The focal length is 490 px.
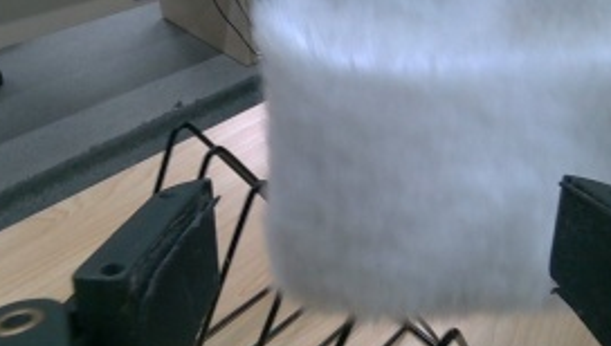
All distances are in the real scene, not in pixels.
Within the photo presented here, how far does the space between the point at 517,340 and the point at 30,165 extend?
4.529 feet

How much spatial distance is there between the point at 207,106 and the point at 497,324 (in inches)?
55.45

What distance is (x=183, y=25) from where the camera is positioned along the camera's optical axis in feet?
6.639

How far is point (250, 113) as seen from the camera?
1.818 feet

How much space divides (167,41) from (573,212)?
2000 millimetres

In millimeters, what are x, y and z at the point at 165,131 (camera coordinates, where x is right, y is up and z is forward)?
(-422, 125, 1505)

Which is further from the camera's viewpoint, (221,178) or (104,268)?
(221,178)

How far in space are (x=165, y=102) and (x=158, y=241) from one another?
1.611 m

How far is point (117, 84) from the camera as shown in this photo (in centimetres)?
169.1

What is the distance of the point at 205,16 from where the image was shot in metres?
1.839

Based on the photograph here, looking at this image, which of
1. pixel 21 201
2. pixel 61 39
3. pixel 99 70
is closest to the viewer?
pixel 21 201

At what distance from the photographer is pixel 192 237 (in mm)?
85

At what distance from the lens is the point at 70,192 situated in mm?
1304

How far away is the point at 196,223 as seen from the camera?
3.44 inches

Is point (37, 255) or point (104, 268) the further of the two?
point (37, 255)

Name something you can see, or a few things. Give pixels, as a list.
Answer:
- white hat (531, 113)

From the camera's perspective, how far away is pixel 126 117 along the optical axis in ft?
5.064

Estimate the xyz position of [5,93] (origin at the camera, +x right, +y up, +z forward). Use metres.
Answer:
(-0.972, 0.259, 1.643)
